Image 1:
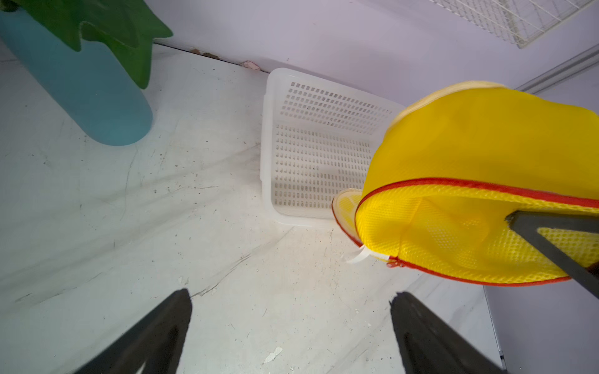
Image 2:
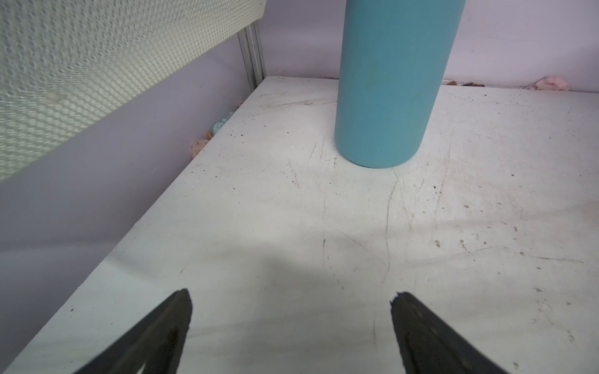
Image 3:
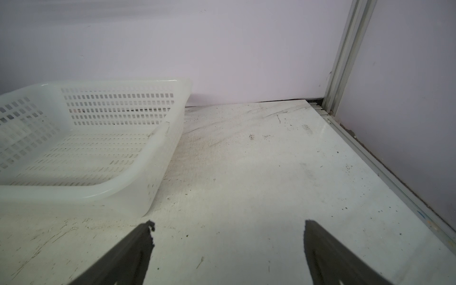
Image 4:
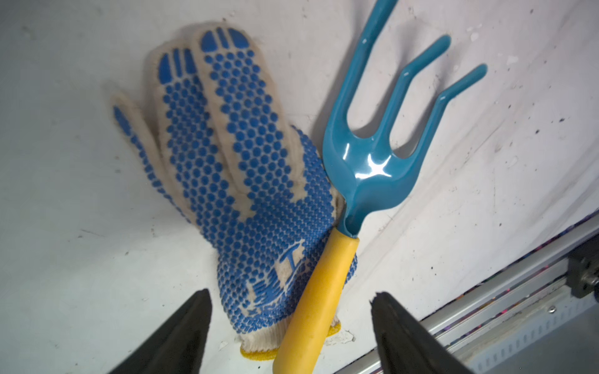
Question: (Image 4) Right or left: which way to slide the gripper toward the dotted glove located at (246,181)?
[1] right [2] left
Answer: 2

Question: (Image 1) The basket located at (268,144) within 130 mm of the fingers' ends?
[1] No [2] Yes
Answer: 1

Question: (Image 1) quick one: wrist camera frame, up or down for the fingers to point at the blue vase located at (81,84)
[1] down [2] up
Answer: 2

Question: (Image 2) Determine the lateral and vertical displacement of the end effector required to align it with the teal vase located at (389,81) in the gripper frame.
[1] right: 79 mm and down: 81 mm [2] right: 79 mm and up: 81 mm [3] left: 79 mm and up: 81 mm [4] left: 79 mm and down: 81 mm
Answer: 2

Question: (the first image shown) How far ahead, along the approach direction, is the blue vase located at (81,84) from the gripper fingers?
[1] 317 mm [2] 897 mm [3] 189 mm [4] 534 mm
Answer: 3

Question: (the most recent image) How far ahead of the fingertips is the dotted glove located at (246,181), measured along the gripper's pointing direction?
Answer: 18 mm

